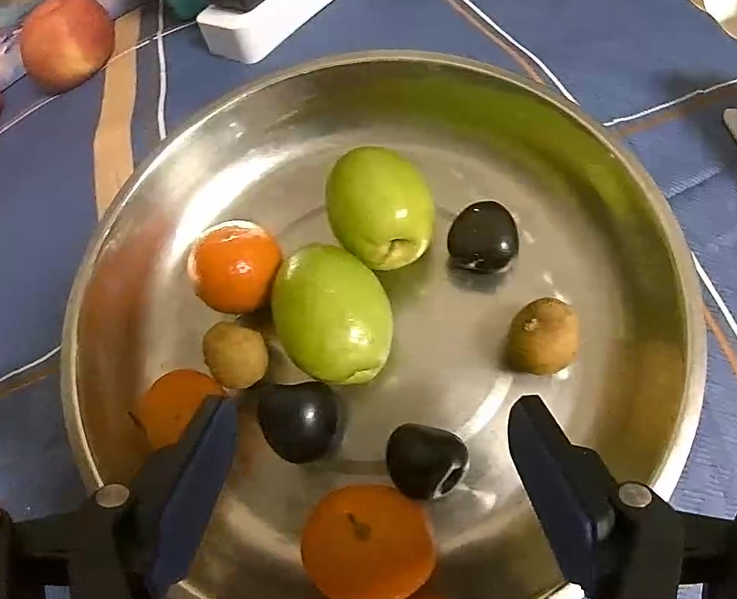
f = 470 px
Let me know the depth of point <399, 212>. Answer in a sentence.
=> The camera sees point <399, 212> at a depth of 153 mm.
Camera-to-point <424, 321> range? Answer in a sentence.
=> From where the picture was taken, point <424, 321> is about 174 mm away.
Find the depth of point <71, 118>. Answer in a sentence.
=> From the lens, point <71, 118> is about 256 mm away.
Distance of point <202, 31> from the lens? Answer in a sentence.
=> Point <202, 31> sits 249 mm from the camera.
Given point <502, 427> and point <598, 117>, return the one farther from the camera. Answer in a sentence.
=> Between point <502, 427> and point <598, 117>, the more distant from the lens is point <598, 117>.
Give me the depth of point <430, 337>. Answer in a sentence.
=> Seen from the camera, point <430, 337> lies at a depth of 171 mm.
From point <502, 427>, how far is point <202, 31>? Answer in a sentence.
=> From point <502, 427> to point <202, 31> it is 281 mm.
